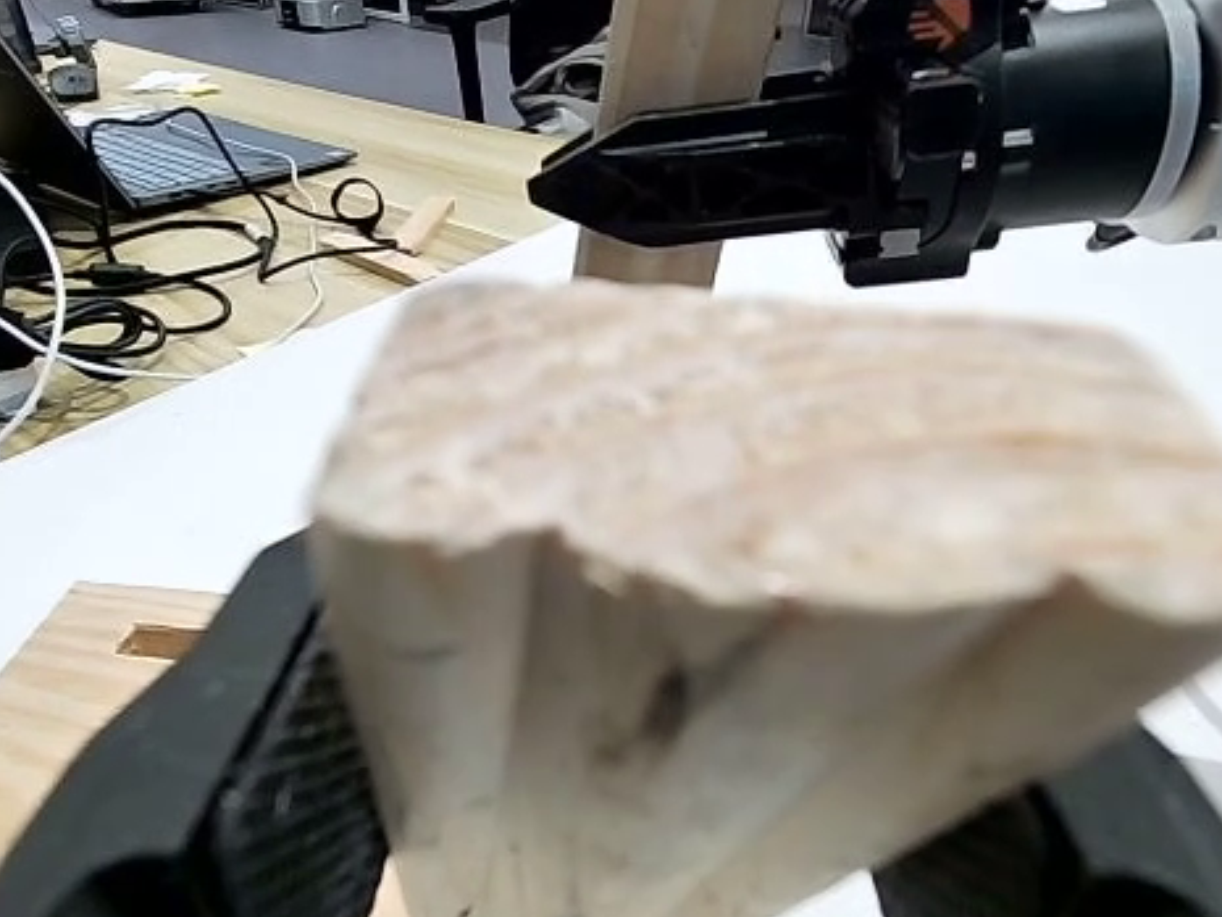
The wooden stick at (831, 650) is approximately 7 centimeters in width.
